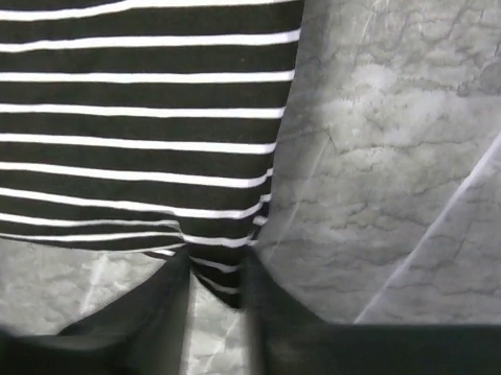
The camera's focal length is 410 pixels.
### How far away does the striped fabric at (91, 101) sit from the point where this was shot? In centimeters, please.
About 13.1cm

### Need the left-right offset of the striped fabric wrt the fingertips. In centimeters, please.
Left 4.0cm

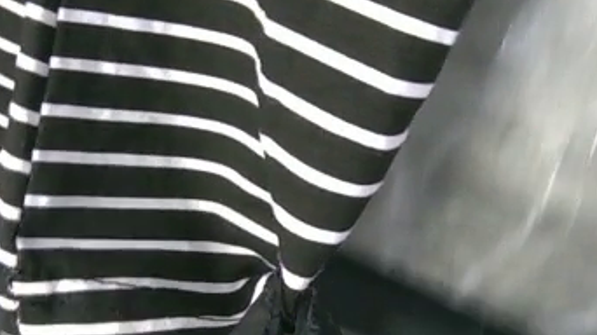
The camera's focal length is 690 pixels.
### How far away does the striped fabric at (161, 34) sit from the point where this was shot? In centimeters, please.
About 14.7cm

### Need the left-right offset of the striped fabric wrt the fingertips. In centimeters, please.
Left 2.9cm

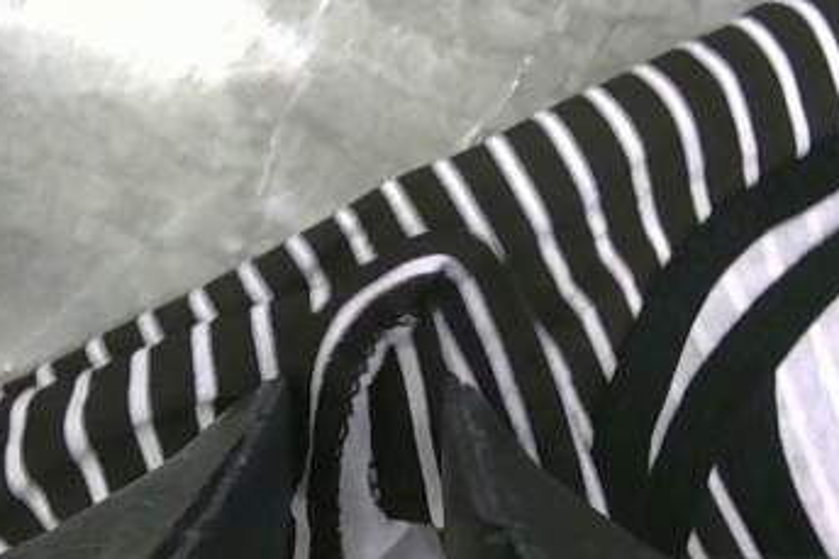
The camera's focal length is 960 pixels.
### How far away does the striped fabric at (501, 269) sit from the point where this was shot? In centimeters, please.
About 16.5cm

### Need the left-right offset of the striped fabric at (501, 269) wrt the fingertips. In centimeters, please.
Right 2.3cm

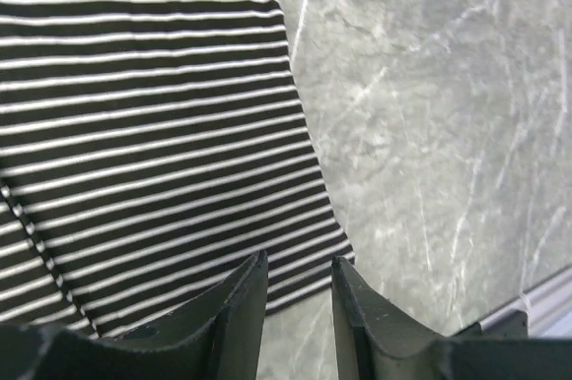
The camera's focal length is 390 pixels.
### How far away does the striped cloth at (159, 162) sit from the point where this was shot? In centimeters, please.
About 22.4cm

### Need the left-right offset of the striped cloth wrt the fingertips. In centimeters, please.
Left 8.6cm

